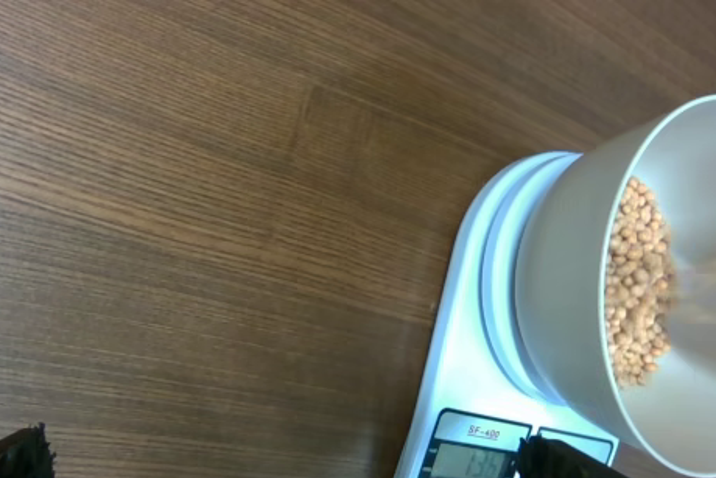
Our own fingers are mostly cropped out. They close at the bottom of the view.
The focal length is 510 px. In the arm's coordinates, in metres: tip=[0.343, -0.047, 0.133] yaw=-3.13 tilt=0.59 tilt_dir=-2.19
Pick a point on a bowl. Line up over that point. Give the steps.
Bowl: pixel (707, 418)
Where the gripper would land: (179, 357)
Error right in the image ~ 0.246 m
Error up in the image ~ -0.030 m
Image right, in the arm's axes = (cos(yaw), sin(yaw)) = (cos(-3.13), sin(-3.13)) = (-1.000, -0.012)
Image up, in the arm's axes = (-sin(yaw), cos(yaw)) = (0.012, -1.000)
Move = error right * image right + error up * image up = 0.246 * (-1.000, -0.012) + (-0.030) * (0.012, -1.000) = (-0.246, 0.027) m
Target = tip + move = (0.343, -0.047) + (-0.246, 0.027) = (0.097, -0.020) m
Length of the move = sqrt((-0.246)**2 + 0.027**2) = 0.247 m
Lined up before the move (within 0.02 m)? 0.247 >= 0.02, so no
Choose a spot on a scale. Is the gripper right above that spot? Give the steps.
Scale: pixel (489, 404)
Where the gripper would land: (179, 357)
Error right in the image ~ 0.160 m
Error up in the image ~ -0.029 m
Image right, in the arm's axes = (cos(yaw), sin(yaw)) = (cos(-3.13), sin(-3.13)) = (-1.000, -0.012)
Image up, in the arm's axes = (-sin(yaw), cos(yaw)) = (0.012, -1.000)
Move = error right * image right + error up * image up = 0.160 * (-1.000, -0.012) + (-0.029) * (0.012, -1.000) = (-0.160, 0.027) m
Target = tip + move = (0.343, -0.047) + (-0.160, 0.027) = (0.183, -0.020) m
Length of the move = sqrt((-0.160)**2 + 0.027**2) = 0.162 m
Lined up (within 0.02 m)? 0.162 >= 0.02, so no
